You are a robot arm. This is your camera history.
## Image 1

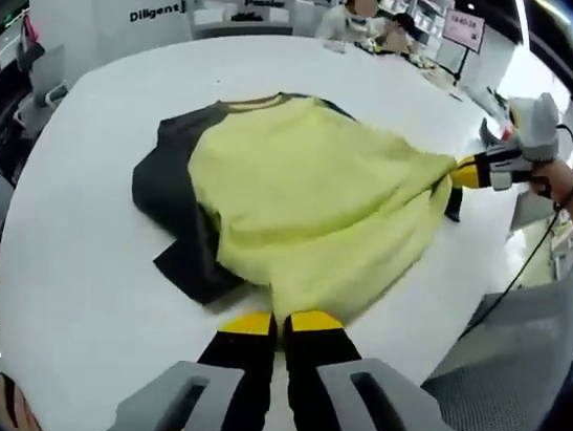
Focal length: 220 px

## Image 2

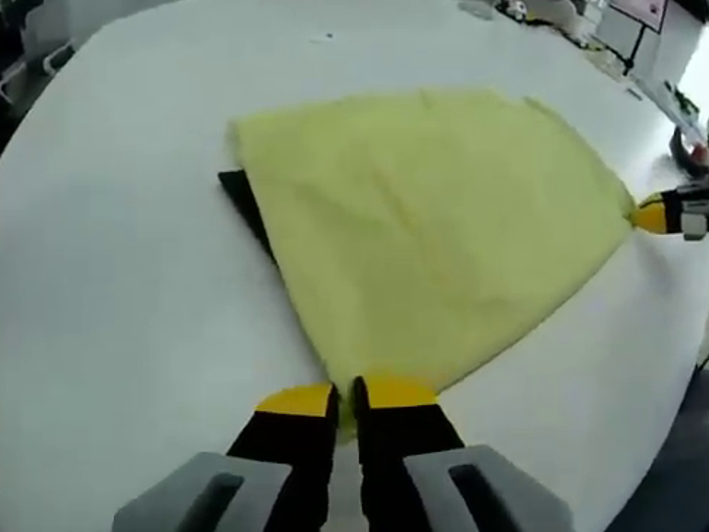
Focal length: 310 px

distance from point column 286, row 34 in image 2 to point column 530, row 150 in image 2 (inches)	13.7
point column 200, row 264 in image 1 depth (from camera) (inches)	6.2
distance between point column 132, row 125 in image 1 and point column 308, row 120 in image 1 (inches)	11.6
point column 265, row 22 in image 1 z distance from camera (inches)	57.0
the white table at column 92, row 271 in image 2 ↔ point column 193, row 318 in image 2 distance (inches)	3.1
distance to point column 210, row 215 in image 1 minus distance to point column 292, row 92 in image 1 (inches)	-7.7
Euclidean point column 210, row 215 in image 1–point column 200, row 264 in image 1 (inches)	1.7
